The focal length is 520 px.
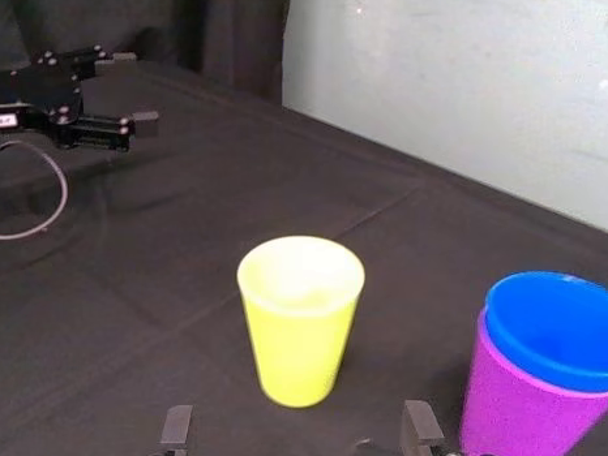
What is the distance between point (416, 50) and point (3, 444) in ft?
2.528

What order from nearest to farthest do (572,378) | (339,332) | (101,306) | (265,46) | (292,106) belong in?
1. (572,378)
2. (339,332)
3. (101,306)
4. (265,46)
5. (292,106)

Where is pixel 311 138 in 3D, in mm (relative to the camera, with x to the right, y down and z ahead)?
(7, -103, 606)

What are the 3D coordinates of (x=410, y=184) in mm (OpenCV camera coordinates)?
(104, -43, 519)

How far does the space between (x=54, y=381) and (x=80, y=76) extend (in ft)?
0.817

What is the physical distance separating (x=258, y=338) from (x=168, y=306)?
11.9cm

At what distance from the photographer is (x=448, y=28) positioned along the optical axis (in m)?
0.780

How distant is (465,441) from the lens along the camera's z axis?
0.880ft

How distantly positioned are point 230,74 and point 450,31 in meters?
0.391

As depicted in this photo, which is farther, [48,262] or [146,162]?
[146,162]

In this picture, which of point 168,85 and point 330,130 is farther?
point 168,85

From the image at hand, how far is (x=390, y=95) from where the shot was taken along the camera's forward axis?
89.7 cm

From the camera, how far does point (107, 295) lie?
0.366m

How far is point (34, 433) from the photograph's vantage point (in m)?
0.268

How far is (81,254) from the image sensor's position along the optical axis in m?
0.407

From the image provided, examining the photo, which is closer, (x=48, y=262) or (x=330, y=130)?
(x=48, y=262)

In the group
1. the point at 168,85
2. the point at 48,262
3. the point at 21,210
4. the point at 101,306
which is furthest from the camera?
the point at 168,85

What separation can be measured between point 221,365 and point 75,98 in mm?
225

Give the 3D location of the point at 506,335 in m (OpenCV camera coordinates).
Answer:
(0.084, 0.045, 0.216)

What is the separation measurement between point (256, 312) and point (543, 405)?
131 mm

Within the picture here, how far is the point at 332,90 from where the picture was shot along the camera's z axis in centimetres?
99.1

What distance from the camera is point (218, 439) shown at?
0.890ft

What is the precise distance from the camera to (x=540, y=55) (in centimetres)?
70.0
